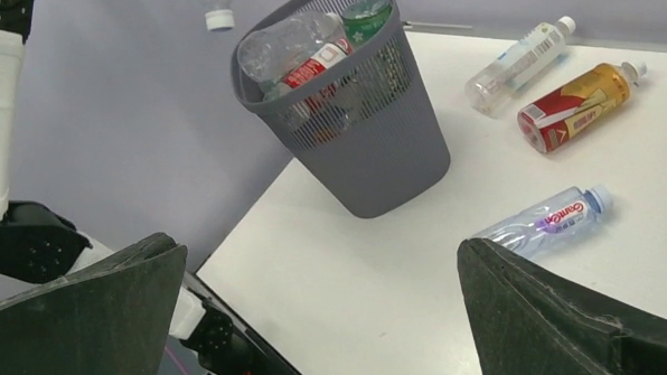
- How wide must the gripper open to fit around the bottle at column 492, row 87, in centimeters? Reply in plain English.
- The span of the bottle at column 492, row 87 from edge to edge is 6.3cm.
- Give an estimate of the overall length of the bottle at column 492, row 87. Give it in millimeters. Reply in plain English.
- In real life, the bottle at column 492, row 87 is about 210mm long.
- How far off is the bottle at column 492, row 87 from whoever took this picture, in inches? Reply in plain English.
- The distance between the lens and the bottle at column 492, row 87 is 30.8in.
